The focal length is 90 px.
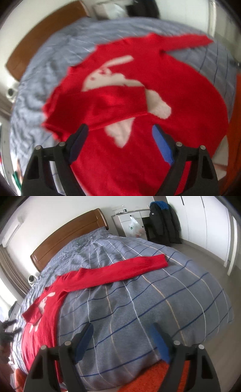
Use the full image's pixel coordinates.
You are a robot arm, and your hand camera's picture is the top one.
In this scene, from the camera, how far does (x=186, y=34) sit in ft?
0.803

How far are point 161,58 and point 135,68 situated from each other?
0.075m

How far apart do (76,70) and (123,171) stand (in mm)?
299

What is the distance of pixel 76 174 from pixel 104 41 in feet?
1.430

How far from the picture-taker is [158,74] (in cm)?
17.5

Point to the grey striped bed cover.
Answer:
[49,50]

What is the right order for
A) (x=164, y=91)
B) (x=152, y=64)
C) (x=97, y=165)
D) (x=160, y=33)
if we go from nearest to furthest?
(x=97, y=165)
(x=164, y=91)
(x=152, y=64)
(x=160, y=33)

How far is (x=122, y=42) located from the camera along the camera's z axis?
0.907ft

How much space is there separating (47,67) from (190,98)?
0.693m

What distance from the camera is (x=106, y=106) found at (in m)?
0.165

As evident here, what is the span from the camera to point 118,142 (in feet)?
0.433

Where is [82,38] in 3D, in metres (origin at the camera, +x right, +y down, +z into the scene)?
(-0.252, -0.417, 0.486)

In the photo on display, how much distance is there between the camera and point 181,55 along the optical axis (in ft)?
0.648

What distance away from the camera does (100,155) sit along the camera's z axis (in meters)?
0.128

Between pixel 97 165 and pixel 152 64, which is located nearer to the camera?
pixel 97 165

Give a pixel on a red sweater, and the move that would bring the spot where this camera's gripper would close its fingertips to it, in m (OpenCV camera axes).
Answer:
(173,93), offset (0.095, -0.047, 0.016)

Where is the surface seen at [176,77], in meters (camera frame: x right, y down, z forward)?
(0.116, -0.048, 0.161)

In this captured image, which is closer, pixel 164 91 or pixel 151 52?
pixel 164 91

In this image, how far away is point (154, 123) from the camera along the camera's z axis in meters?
0.131
